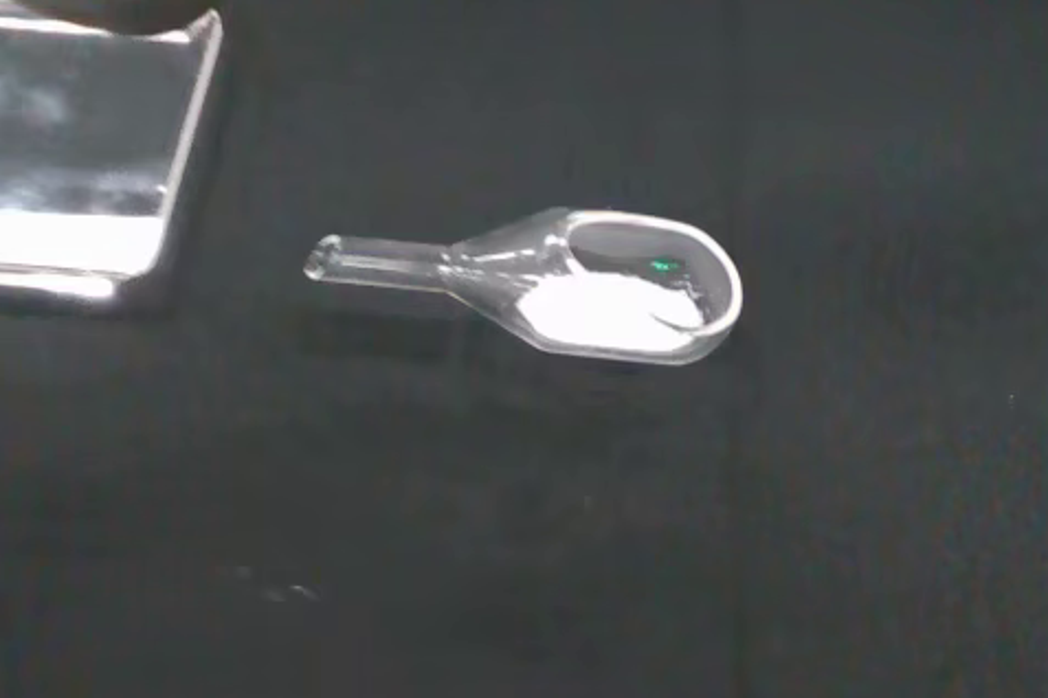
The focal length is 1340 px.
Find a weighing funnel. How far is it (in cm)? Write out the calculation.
Position in the image: (567, 286)
Opposite edges: (309, 258), (740, 297)
Apparent span = √((740 - 309)² + (297 - 258)²) = 433 px
Real span ≈ 11.0 cm
Distance = focal length × real span / apparent span = 1340 × 11.0 / 433 = 34.0 cm
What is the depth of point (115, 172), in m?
0.363
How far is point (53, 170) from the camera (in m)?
0.363
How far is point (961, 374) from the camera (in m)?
0.328
